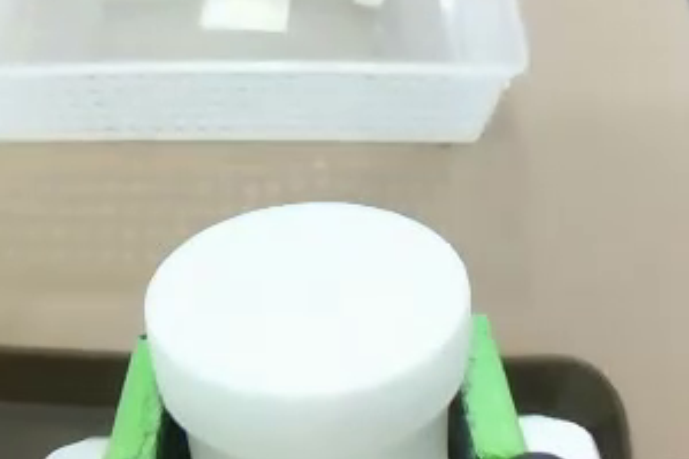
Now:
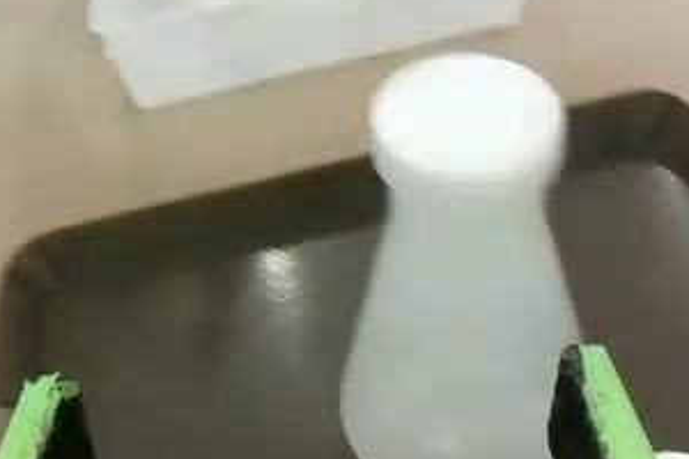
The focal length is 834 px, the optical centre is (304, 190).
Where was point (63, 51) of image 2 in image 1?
out of view
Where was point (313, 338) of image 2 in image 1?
out of view
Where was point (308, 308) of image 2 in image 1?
out of view
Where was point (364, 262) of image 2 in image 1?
out of view
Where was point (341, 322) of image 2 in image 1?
out of view
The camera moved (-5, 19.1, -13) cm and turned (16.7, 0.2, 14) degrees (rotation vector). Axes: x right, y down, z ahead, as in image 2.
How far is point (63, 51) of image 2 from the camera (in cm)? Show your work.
In image 1: out of view, so can't triangulate
Depth by eye ≈ 62.4 cm
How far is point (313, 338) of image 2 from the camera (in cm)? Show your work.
In image 1: out of view, so can't triangulate
Depth by eye ≈ 39.0 cm
